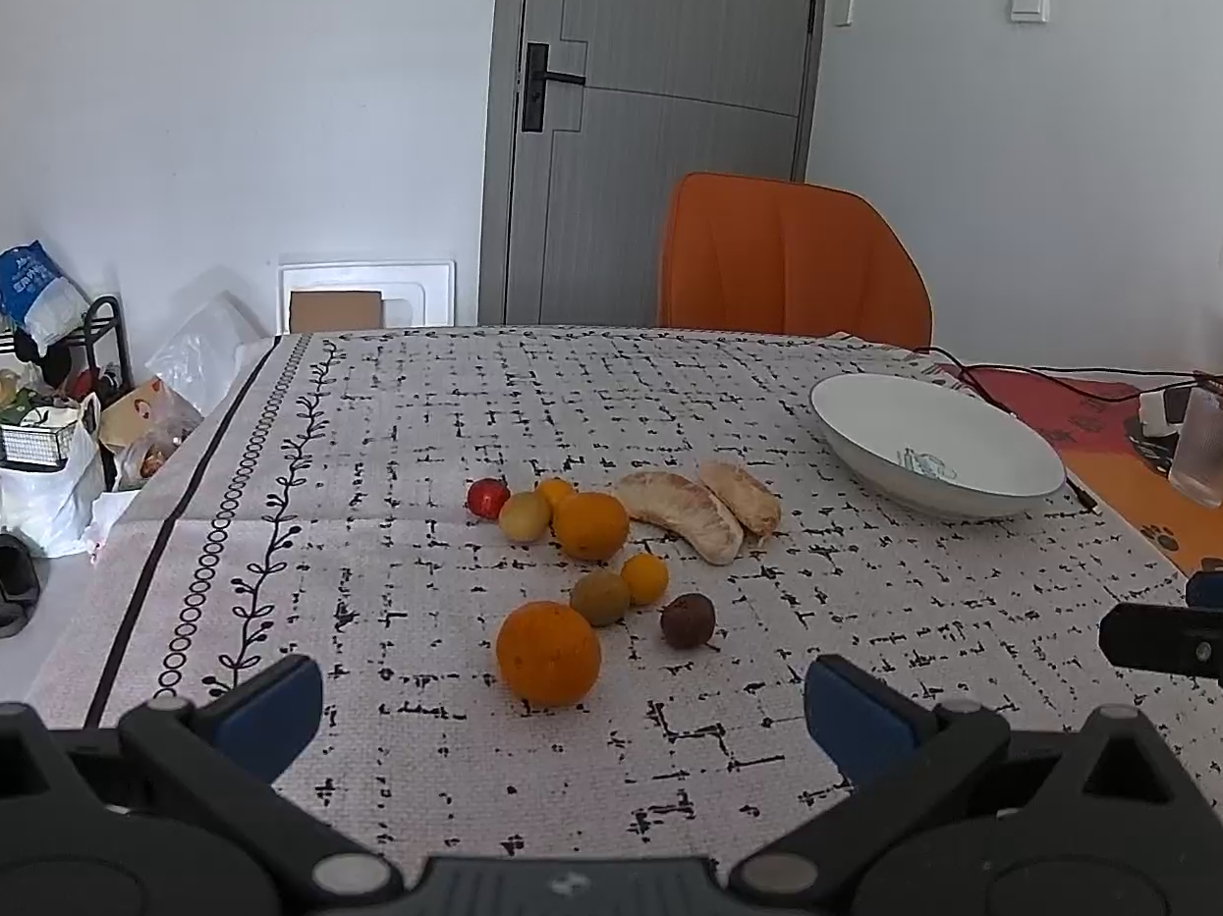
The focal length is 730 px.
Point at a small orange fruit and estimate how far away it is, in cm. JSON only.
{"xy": [550, 653], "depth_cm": 27.6}
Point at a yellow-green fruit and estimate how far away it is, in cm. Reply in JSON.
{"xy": [599, 595], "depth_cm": 33.1}
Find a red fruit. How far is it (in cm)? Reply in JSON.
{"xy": [489, 493], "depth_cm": 40.0}
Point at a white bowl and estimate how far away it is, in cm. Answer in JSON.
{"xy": [937, 449], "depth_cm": 53.2}
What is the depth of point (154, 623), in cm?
30.0
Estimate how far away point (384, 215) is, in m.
1.746
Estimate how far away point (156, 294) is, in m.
1.705
